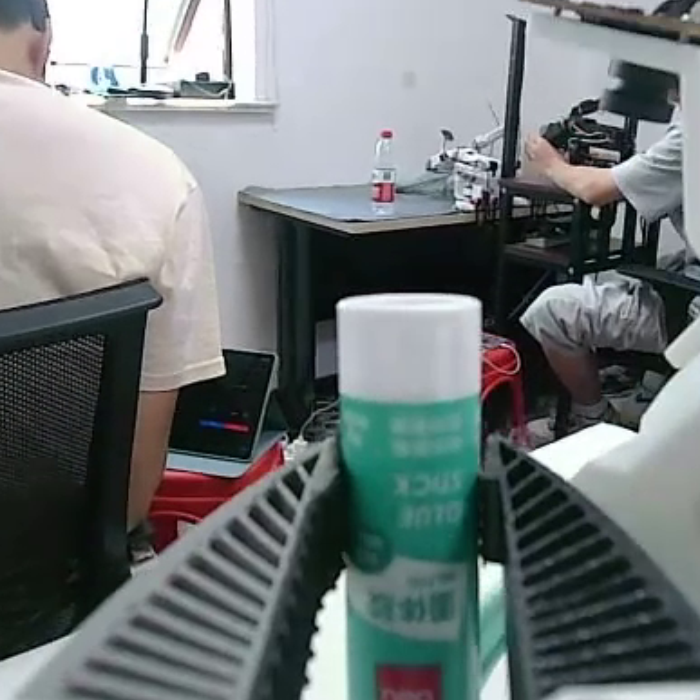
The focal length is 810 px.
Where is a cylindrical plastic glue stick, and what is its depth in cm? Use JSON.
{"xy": [409, 536], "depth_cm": 11.2}
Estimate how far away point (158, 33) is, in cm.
215.2
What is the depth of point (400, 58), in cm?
249.7
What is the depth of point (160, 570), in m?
0.094
